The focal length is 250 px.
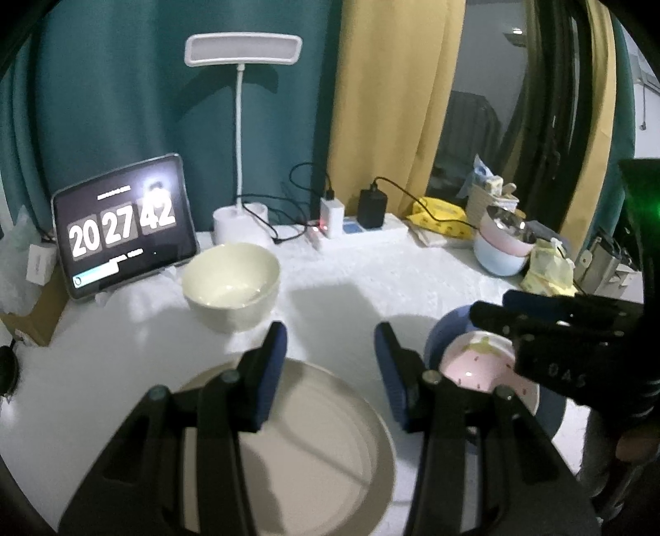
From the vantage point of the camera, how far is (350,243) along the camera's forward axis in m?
0.45

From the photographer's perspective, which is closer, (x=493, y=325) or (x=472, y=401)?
(x=472, y=401)

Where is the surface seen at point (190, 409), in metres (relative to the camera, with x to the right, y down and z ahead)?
(-0.046, 0.048, 0.065)

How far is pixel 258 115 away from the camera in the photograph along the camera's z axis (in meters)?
0.34

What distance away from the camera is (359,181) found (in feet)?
1.49

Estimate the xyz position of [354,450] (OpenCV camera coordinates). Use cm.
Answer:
(2.3, 15.8, 17.5)

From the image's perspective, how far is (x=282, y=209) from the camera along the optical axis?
0.47m

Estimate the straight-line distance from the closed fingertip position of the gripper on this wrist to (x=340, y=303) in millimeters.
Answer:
213

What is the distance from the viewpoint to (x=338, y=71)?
315mm

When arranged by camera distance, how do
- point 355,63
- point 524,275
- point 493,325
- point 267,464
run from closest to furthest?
point 493,325
point 267,464
point 355,63
point 524,275

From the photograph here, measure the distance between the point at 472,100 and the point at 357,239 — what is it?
0.82 m

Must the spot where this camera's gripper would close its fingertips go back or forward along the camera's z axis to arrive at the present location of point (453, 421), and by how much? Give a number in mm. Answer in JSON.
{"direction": "back", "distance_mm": 75}

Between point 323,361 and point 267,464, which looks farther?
point 323,361

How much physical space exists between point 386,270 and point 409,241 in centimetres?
11.5

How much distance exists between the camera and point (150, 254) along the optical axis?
0.32 metres

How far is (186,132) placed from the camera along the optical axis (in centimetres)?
32.1

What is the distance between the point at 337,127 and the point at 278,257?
24.0 centimetres

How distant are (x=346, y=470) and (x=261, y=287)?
9.71 inches

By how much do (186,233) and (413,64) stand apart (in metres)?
0.46

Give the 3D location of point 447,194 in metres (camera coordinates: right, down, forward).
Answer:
(0.448, -0.269, 0.851)

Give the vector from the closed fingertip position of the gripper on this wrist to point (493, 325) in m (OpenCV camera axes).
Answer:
(0.105, 0.002, 0.003)

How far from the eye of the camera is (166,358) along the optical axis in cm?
23.6

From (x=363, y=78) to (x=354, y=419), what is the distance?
0.45 metres

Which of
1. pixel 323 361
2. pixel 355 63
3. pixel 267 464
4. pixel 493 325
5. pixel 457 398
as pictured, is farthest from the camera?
pixel 355 63

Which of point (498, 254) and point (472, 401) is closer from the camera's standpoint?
point (472, 401)

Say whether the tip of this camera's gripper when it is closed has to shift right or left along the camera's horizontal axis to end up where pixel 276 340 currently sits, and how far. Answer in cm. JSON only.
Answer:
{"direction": "left", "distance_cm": 2.2}

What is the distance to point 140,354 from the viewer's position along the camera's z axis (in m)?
0.23
